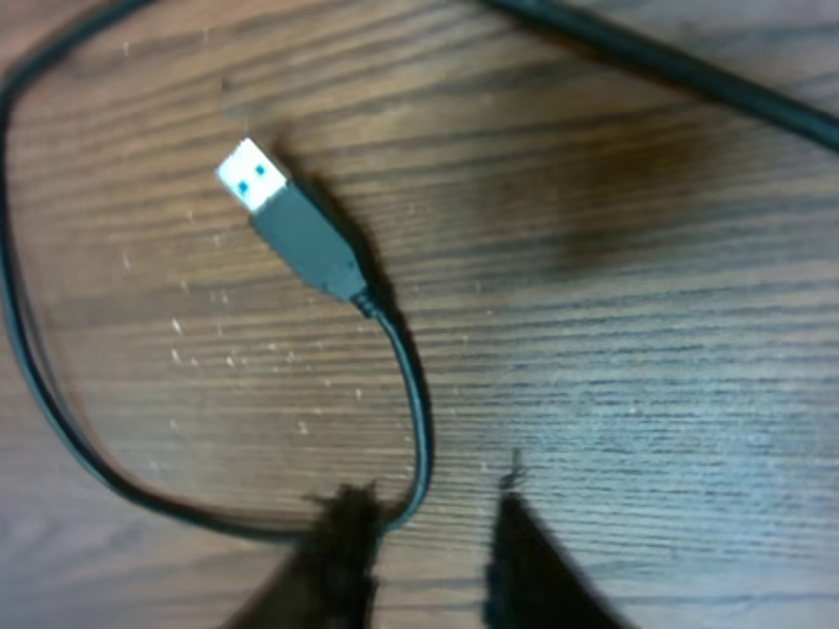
1. Do we move right or left to line up with the USB plug near (315,241)?
Options: left | right
left
2. Along the approach axis only, how far from the fingertips to the USB plug near (315,241)?
Options: 8.7 centimetres | 5.1 centimetres
5.1 centimetres
